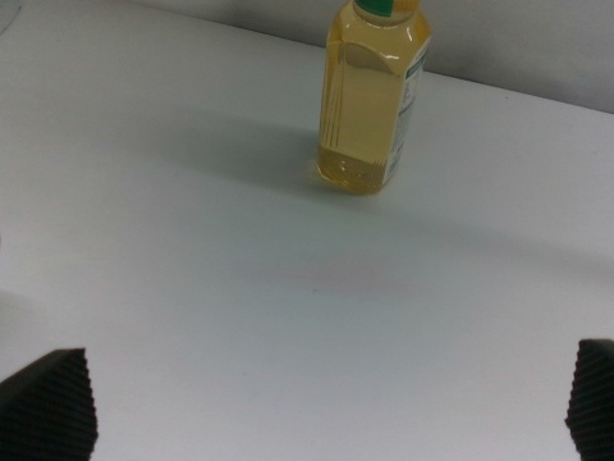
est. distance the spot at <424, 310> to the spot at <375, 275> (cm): 4.2
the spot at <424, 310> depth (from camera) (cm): 39.5
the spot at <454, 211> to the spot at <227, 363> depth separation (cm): 9.2
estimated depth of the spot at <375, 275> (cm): 41.1
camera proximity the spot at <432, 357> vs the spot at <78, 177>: spot at <432, 357>
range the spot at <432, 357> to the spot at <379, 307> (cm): 4.8
